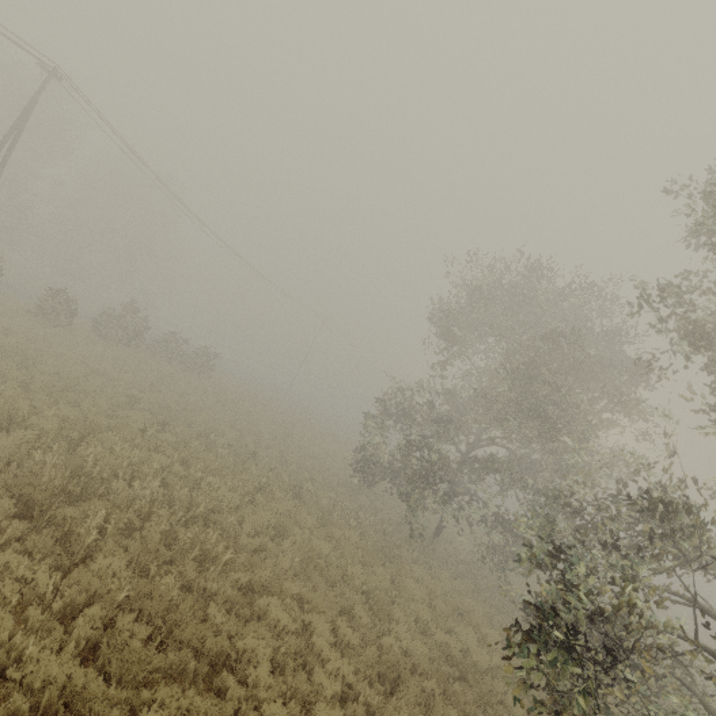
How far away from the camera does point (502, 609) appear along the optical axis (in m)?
16.6

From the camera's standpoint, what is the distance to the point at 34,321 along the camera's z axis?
913 inches

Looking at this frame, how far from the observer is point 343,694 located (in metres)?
7.84

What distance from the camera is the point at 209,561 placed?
919cm

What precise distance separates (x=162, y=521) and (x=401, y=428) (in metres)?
14.6

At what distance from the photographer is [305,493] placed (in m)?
17.5

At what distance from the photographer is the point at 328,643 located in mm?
8616

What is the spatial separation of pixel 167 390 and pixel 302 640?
18.8 metres

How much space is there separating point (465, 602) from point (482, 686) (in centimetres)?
471

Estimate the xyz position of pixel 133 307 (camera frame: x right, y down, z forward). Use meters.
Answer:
(-15.71, -3.47, 29.47)

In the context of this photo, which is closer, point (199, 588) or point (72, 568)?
point (72, 568)

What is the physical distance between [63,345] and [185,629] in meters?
19.7

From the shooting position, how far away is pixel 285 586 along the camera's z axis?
981 centimetres

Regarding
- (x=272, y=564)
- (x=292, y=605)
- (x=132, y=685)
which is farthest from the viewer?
(x=272, y=564)

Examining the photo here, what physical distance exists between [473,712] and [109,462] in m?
10.0

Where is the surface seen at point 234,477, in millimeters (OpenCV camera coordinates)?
(-4234, 4083, 14567)

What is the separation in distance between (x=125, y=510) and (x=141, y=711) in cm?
454

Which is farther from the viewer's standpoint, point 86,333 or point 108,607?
point 86,333

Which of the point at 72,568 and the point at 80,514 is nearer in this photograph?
the point at 72,568

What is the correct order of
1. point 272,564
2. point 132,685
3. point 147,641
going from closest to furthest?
1. point 132,685
2. point 147,641
3. point 272,564

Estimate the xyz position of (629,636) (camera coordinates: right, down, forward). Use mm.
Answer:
(4198, 4337, 7039)

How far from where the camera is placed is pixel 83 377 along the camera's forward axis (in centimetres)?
1807
